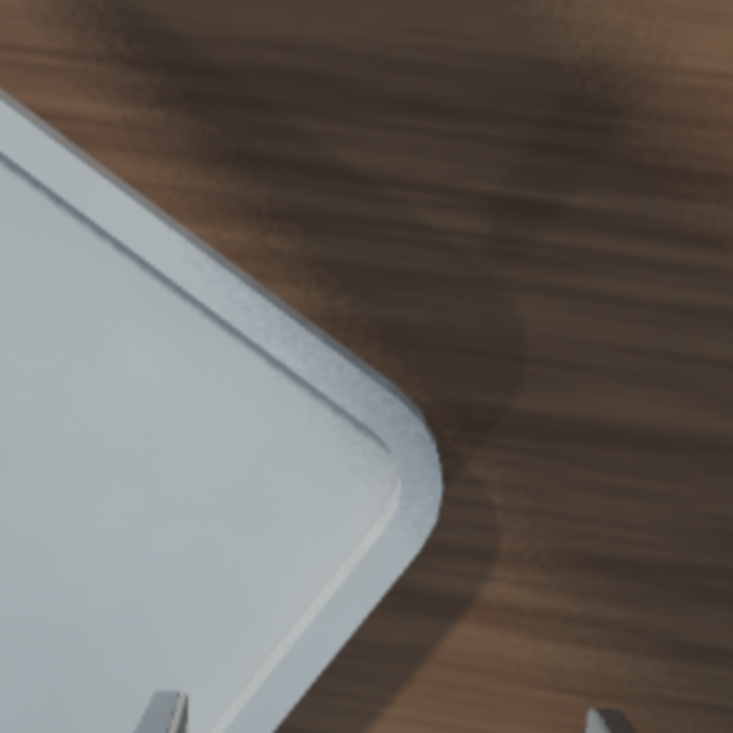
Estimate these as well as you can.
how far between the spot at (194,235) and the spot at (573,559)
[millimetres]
103 millimetres
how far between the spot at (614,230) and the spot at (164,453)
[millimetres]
102 millimetres
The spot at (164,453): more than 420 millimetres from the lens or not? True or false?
false
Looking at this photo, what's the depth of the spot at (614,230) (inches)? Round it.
7 inches
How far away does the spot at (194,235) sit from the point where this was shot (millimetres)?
179 millimetres
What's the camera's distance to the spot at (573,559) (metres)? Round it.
0.19 metres
